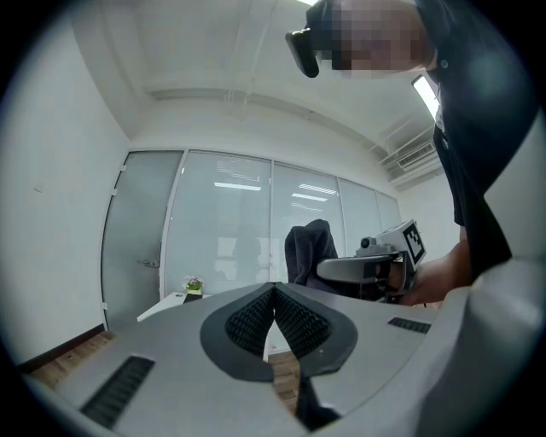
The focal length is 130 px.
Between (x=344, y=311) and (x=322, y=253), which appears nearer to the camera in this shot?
(x=344, y=311)

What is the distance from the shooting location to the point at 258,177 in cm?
147.9

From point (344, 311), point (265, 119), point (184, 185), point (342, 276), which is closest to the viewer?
point (344, 311)

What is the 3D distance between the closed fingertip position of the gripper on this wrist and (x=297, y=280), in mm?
33

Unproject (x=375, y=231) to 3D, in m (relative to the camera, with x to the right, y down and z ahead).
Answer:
(1.733, 0.193, 1.837)

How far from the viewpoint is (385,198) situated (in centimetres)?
215.1

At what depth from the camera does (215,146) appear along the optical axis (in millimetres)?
1402

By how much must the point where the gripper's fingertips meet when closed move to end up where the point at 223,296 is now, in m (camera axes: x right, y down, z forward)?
(-0.042, 0.000, -0.031)

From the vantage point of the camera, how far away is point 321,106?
1583 mm

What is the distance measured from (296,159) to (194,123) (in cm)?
153.6

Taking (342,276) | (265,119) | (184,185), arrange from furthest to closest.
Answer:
(265,119), (184,185), (342,276)

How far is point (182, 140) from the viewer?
129.3 centimetres

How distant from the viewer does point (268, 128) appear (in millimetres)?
1685

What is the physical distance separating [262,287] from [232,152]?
5.523ft

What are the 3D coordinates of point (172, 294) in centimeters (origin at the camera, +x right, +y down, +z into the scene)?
(-90.9, 67.7, 89.6)

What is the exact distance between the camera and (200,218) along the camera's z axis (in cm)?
120.8

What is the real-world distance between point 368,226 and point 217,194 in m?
2.244

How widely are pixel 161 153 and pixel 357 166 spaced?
3089 millimetres

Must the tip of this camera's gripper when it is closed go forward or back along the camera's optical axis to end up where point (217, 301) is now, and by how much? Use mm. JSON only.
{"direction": "back", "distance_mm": 39}

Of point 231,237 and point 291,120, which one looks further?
point 291,120

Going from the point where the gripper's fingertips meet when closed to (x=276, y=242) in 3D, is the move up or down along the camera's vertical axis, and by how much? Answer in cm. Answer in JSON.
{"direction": "down", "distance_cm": 18.6}

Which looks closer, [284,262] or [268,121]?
[284,262]

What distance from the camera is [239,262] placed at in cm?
122.2

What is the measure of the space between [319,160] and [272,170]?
811mm

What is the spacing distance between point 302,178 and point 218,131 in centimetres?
130.1

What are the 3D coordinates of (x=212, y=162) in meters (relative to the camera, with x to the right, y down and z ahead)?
(-0.711, -0.683, 1.367)

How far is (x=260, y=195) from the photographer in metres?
1.431
